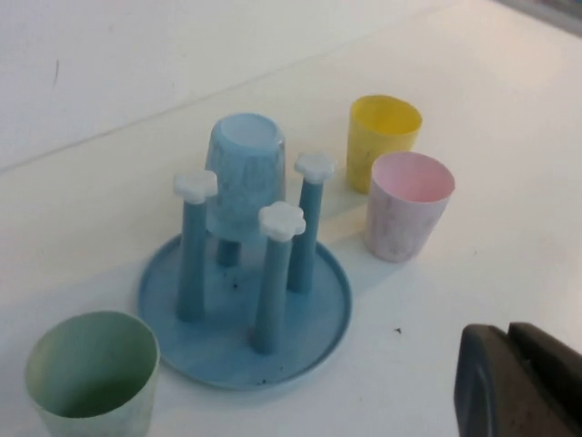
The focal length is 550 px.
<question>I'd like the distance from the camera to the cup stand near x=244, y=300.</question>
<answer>Maybe 19.6 inches.</answer>
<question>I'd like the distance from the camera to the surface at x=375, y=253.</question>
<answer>Maybe 21.9 inches.</answer>
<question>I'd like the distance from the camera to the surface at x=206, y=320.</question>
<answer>Maybe 18.8 inches.</answer>
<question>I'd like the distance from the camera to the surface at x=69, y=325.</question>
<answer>Maybe 14.5 inches.</answer>
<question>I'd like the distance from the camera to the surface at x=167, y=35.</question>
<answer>Maybe 26.0 inches.</answer>
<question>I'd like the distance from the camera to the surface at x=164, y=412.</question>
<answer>Maybe 16.2 inches.</answer>
